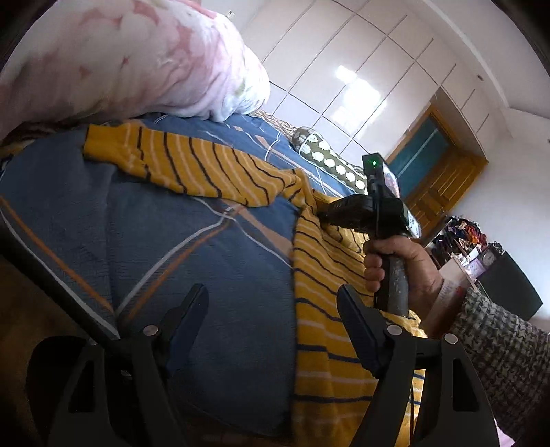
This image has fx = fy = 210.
### Depth reading at the wooden door at (443, 182)? (in m)
2.346 metres

### Estimate the distance that separates the small yellow sweater at (327, 309) and the blue bed cover at (206, 261). (in m)
0.108 metres

### What is the true 3D distance from the wooden door at (443, 182) to the spot at pixel (255, 357)? (in m)
3.498 metres

### Tell me the distance from the camera to the small yellow sweater at (327, 309). (in m)
0.169 metres

### Depth to the spot at pixel (198, 84), please. (in m)
0.269 metres

